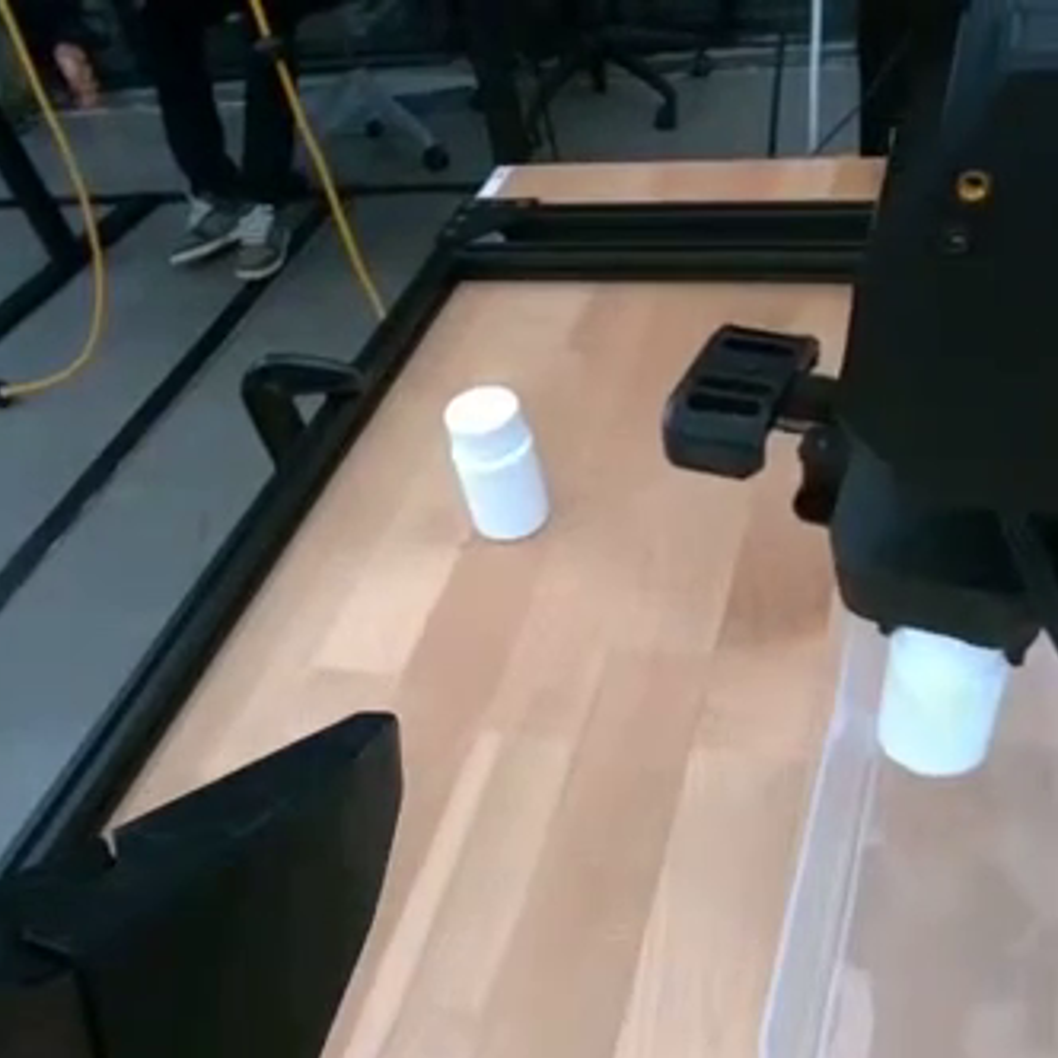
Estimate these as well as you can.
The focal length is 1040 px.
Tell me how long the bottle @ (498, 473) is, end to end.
0.079 m
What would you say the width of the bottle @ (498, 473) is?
0.039 m
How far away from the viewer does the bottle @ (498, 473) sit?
0.507 m
